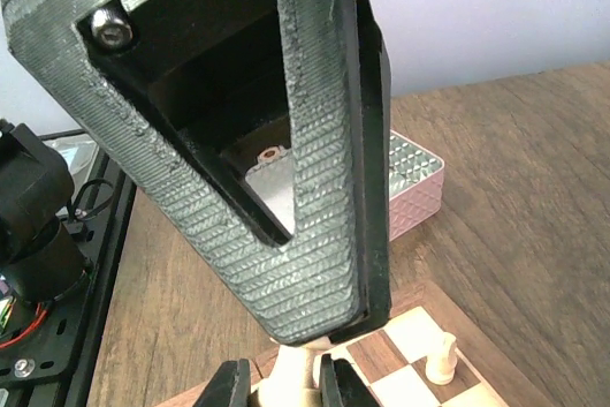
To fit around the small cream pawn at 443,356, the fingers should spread 15 mm.
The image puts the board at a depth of 266 mm.
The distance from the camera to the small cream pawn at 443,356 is 256 mm.
